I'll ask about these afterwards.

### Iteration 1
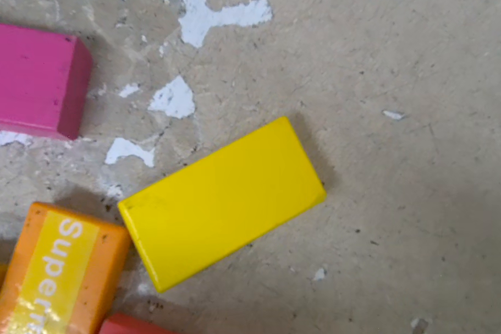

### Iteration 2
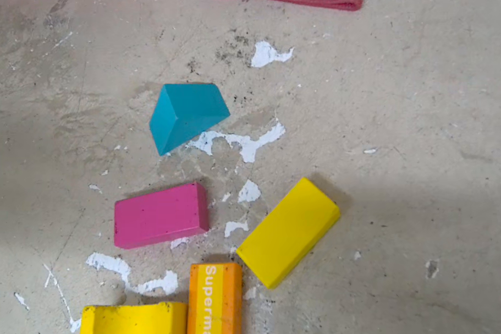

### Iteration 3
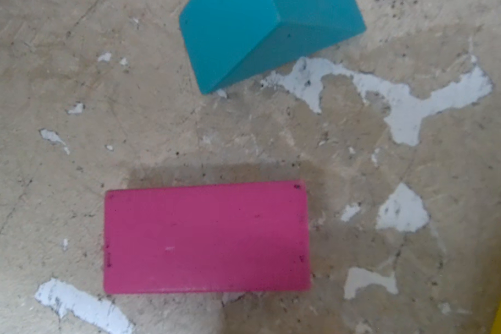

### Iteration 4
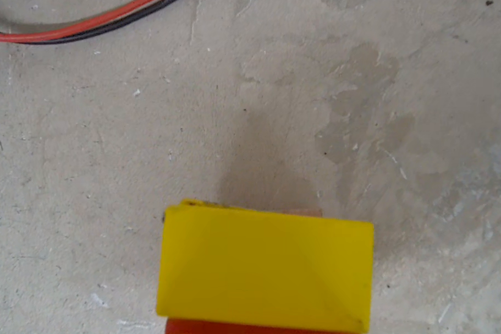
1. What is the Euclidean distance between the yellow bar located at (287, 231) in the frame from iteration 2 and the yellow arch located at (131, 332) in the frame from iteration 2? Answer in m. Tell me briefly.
Roughly 0.108 m.
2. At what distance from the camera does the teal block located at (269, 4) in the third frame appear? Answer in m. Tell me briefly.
Depth: 0.098 m.
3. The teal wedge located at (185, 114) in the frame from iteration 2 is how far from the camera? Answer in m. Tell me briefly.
About 0.244 m.
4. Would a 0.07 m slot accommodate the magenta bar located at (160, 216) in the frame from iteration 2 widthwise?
Yes
